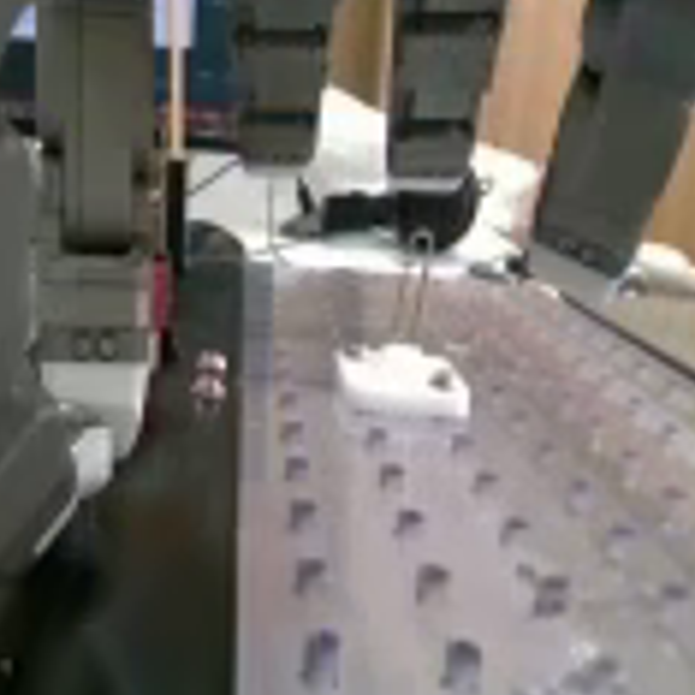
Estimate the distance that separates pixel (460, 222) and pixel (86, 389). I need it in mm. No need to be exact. 943 millimeters
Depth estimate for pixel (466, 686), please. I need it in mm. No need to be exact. 134 millimeters
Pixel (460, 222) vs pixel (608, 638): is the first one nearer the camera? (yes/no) No
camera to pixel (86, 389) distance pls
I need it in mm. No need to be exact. 141 millimeters
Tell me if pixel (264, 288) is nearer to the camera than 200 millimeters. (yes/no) No
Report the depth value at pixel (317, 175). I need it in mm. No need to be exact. 1151 millimeters
